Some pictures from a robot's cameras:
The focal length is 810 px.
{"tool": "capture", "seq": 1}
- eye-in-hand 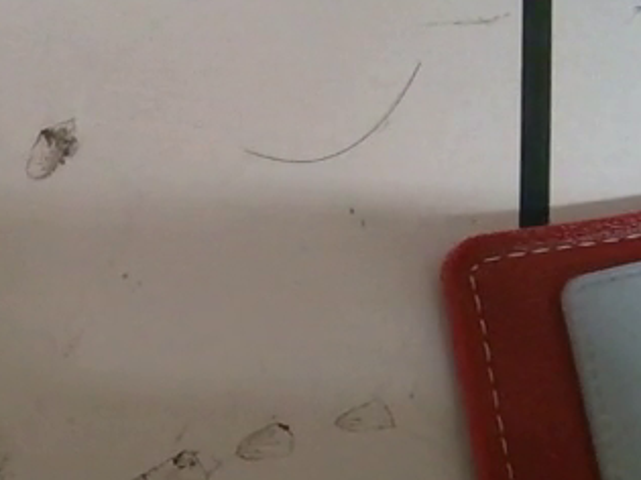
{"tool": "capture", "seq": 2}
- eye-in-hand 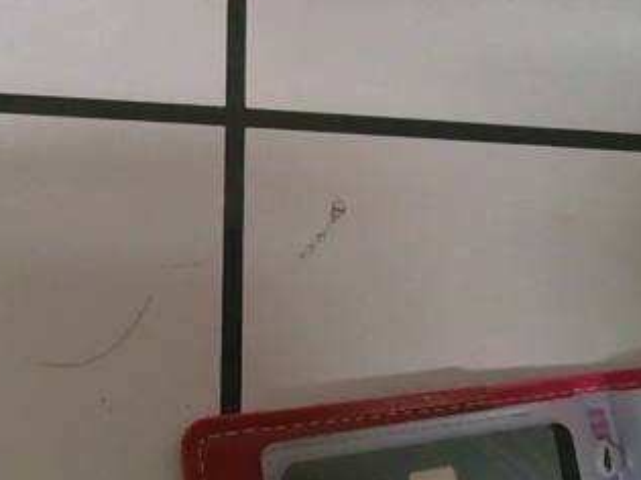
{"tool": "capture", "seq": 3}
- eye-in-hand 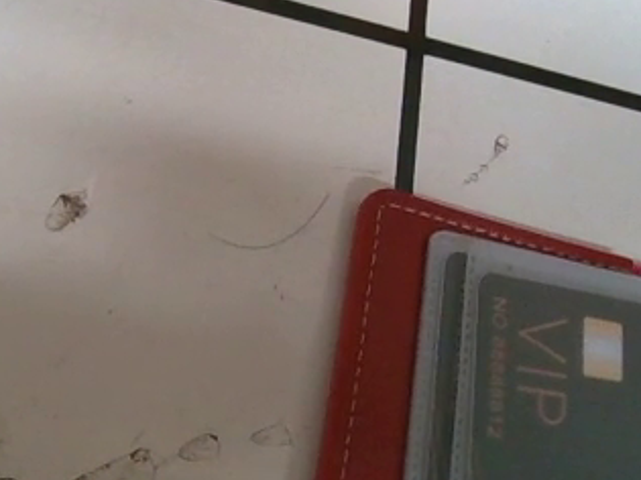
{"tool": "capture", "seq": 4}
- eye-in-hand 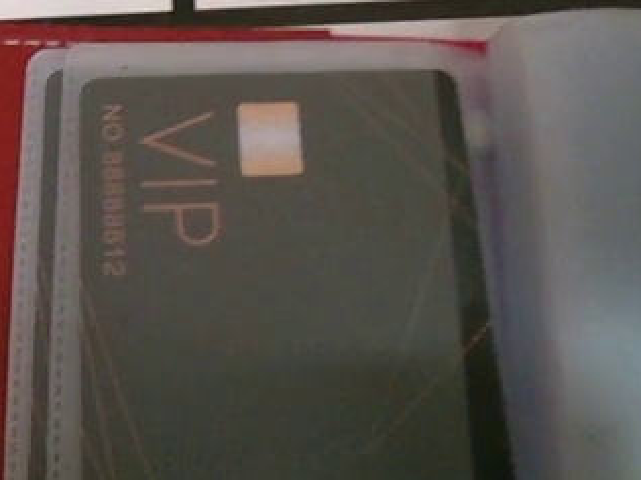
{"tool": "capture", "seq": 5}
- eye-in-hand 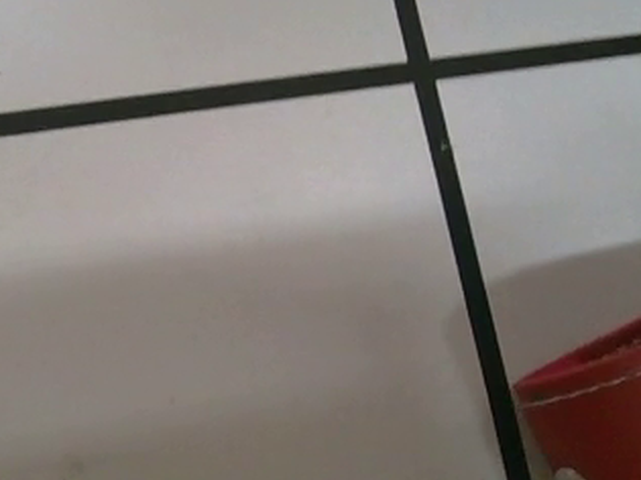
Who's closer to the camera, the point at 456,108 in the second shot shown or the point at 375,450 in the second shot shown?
the point at 375,450 in the second shot shown
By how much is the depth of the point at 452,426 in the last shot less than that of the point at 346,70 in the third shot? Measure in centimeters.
3.2 cm
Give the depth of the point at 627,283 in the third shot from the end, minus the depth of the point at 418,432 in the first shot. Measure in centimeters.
6.1 cm
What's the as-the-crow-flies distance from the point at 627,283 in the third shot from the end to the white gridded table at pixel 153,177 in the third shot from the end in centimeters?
roughly 9.3 cm
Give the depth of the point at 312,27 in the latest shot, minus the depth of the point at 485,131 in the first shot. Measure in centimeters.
2.8 cm
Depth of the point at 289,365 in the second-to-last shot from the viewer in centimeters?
roughly 10.2 cm
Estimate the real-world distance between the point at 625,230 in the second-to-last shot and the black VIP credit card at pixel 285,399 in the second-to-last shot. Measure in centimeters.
roughly 5.2 cm
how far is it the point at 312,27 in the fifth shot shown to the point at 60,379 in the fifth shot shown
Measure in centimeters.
roughly 7.1 cm
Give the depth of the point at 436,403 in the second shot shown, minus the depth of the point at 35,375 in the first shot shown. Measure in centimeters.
5.5 cm
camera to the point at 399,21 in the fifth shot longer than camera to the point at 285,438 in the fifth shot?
yes
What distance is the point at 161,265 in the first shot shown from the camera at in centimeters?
roughly 10.2 cm
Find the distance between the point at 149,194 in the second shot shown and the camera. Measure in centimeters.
roughly 15.0 cm
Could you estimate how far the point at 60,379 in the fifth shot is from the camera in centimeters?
roughly 11.4 cm
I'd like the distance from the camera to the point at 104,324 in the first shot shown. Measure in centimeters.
roughly 10.0 cm
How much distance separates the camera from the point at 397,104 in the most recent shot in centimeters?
roughly 13.8 cm
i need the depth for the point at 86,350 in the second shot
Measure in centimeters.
roughly 14.2 cm
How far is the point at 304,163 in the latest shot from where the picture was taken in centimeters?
roughly 13.2 cm
